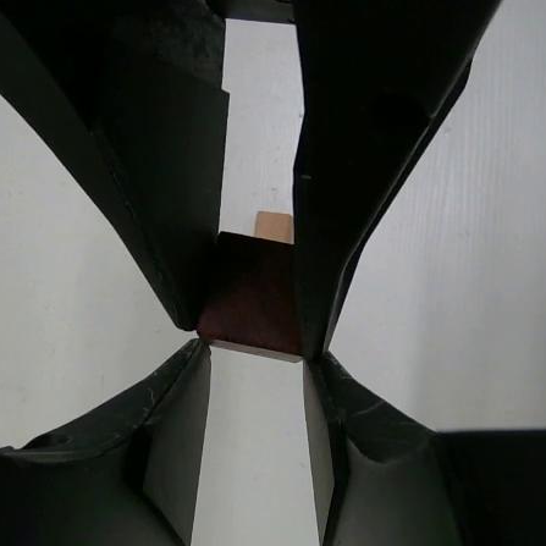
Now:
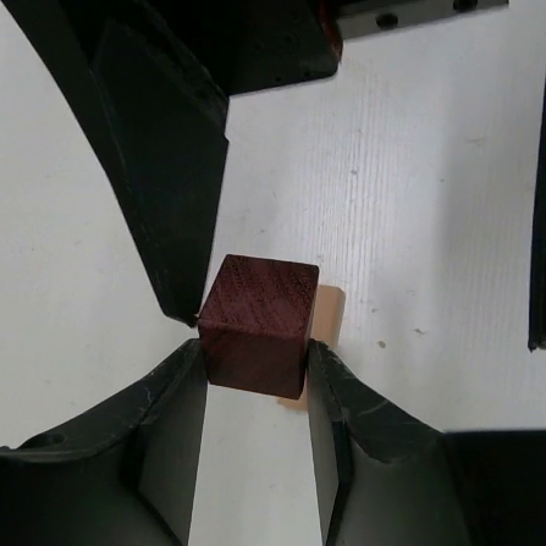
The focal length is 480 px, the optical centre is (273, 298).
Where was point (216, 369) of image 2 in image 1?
moved
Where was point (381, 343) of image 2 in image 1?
hidden
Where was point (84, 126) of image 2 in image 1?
moved
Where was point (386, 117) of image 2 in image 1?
hidden
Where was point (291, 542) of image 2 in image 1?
[258, 421]
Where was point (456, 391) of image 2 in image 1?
[384, 294]
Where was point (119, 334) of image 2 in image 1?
[106, 263]
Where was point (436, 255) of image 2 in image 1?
hidden
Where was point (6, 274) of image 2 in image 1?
out of view
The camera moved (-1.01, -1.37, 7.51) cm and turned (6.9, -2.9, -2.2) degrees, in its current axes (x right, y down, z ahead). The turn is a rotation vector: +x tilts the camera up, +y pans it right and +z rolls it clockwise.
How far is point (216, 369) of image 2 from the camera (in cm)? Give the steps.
In image 1: it moved, so can't triangulate
Depth by eye ~ 14.0 cm
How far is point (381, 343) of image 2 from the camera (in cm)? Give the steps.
In image 1: hidden, so can't triangulate
Depth by eye ~ 33.7 cm
